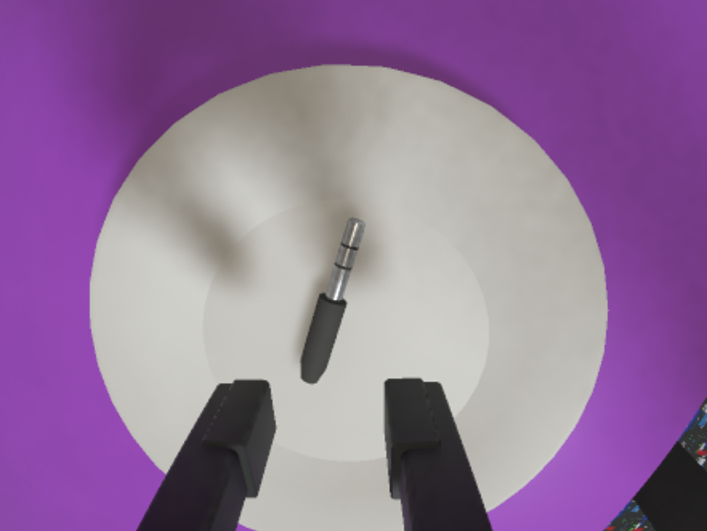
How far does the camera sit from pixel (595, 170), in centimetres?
14.0 centimetres
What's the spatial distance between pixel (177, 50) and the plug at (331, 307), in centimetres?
11.6 centimetres
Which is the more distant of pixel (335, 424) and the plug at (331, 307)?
pixel (335, 424)
